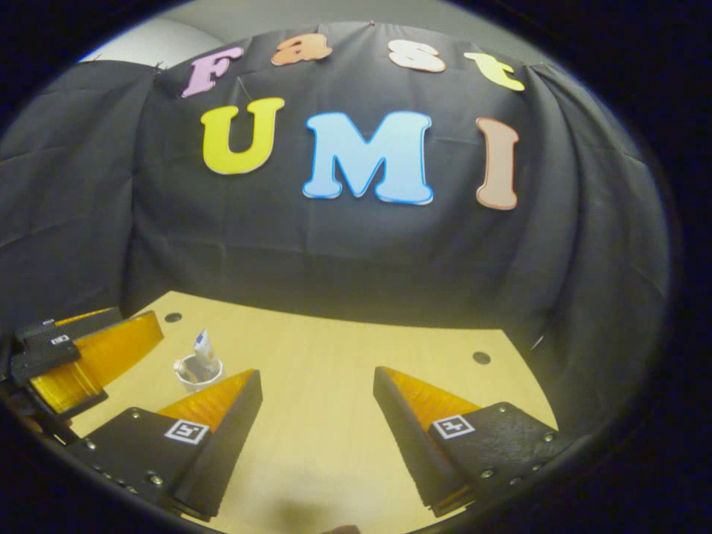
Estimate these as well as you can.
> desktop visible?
Yes.
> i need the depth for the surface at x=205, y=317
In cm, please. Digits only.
55.7
